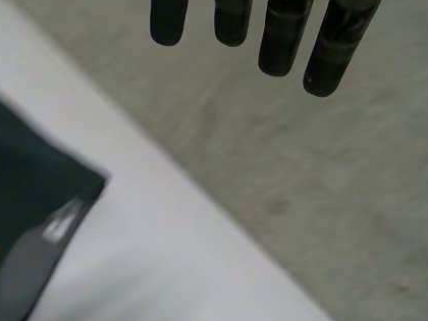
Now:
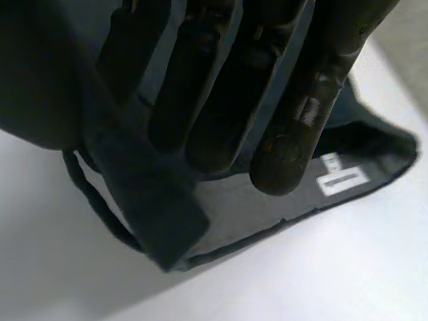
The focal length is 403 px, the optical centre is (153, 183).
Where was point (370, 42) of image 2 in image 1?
[186, 177]
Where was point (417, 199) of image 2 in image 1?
[252, 312]
